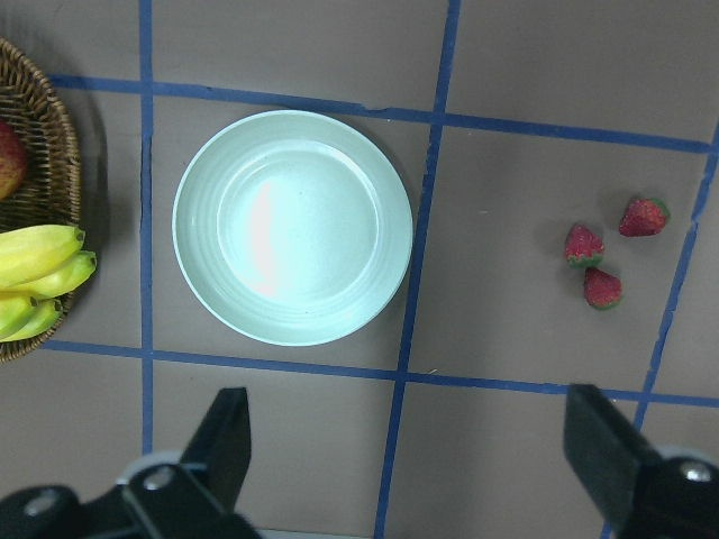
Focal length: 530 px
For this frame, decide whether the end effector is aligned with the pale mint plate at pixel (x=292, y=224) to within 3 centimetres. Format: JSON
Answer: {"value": false}
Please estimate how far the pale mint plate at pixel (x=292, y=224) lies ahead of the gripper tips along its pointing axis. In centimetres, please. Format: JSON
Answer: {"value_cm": 29.5}
